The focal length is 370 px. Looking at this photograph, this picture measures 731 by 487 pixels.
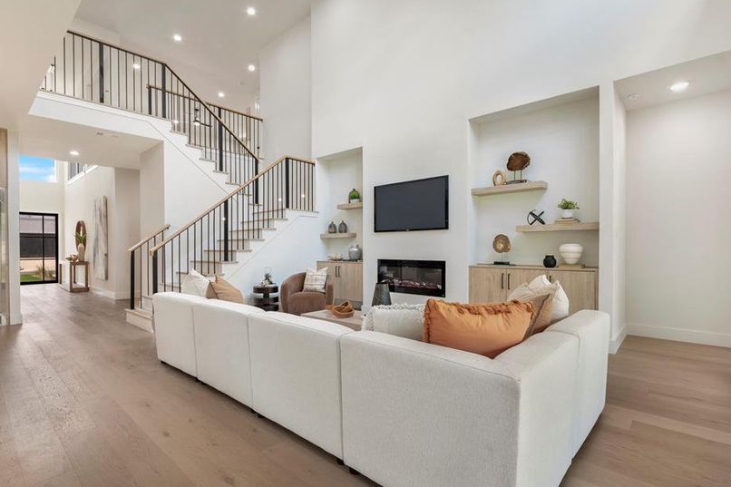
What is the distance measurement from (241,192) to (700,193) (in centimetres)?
694

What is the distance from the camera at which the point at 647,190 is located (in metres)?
4.66

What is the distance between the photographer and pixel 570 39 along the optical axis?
4346 mm

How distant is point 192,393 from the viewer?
2.76 meters

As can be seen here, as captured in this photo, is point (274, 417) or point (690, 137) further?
point (690, 137)

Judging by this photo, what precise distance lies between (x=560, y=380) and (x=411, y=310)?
70 cm

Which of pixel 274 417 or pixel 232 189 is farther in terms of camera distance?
pixel 232 189

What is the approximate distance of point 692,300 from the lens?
14.4 ft

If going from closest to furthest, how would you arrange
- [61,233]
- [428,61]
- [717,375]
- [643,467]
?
[643,467] → [717,375] → [428,61] → [61,233]

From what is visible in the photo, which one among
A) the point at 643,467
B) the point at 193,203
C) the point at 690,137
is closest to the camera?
the point at 643,467

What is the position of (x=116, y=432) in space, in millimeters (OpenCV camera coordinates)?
(-1522, 1151, 2152)

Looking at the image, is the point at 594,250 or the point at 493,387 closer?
the point at 493,387

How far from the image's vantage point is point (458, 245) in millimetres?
5201

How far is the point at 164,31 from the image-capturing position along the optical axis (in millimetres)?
7809

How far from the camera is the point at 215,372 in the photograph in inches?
106

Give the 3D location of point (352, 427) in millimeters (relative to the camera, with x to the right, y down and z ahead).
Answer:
(-67, 884, 1744)

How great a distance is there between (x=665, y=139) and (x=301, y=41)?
21.6 feet

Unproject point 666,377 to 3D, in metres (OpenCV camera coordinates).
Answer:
(2.56, 1.15, 3.24)

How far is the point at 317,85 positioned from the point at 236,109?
5.53 meters

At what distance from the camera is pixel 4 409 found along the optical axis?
2.44 metres

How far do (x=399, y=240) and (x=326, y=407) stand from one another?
4112 millimetres

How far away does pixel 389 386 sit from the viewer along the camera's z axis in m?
1.56

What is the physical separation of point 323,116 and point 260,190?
2.04 meters
